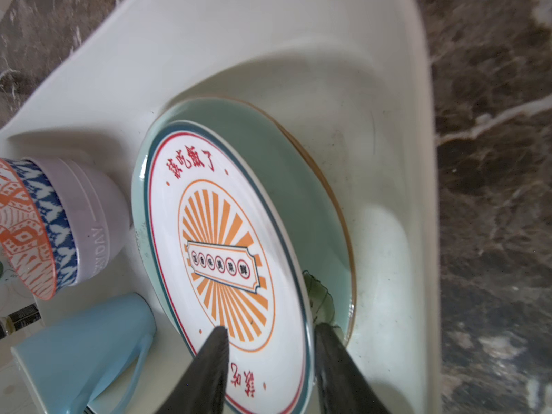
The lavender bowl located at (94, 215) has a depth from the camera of 194 millimetres.
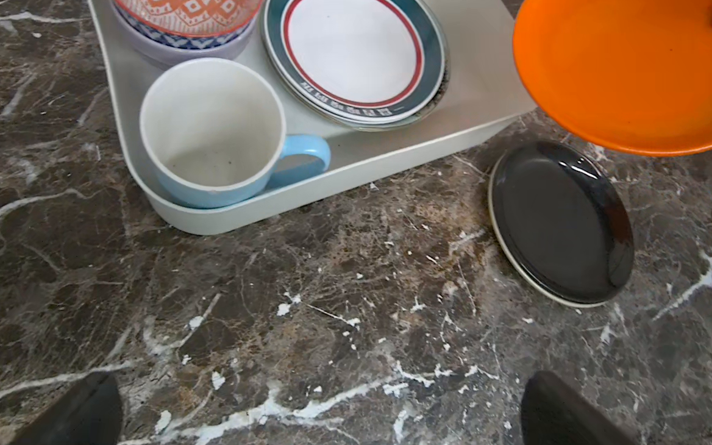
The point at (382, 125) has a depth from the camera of 368 millimetres.
